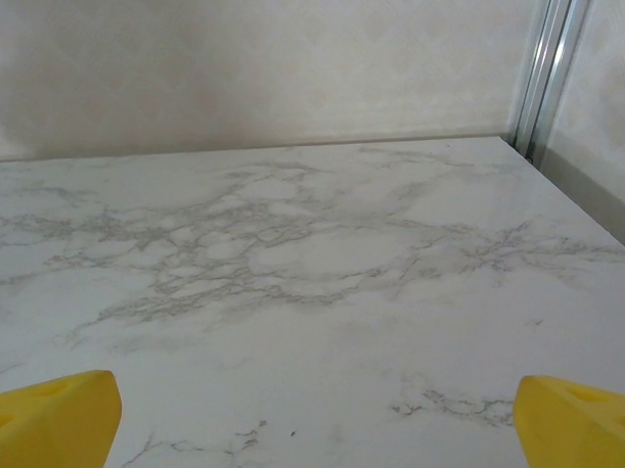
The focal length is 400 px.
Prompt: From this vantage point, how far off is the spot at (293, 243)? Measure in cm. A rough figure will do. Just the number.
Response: 32

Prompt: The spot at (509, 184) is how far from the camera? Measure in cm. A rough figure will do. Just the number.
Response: 39

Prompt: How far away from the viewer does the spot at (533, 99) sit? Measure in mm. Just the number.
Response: 461

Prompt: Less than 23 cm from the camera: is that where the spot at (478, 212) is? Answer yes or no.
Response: No

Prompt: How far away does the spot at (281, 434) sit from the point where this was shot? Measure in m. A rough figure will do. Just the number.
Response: 0.19

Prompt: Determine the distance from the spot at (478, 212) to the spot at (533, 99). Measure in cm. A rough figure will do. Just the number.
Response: 21

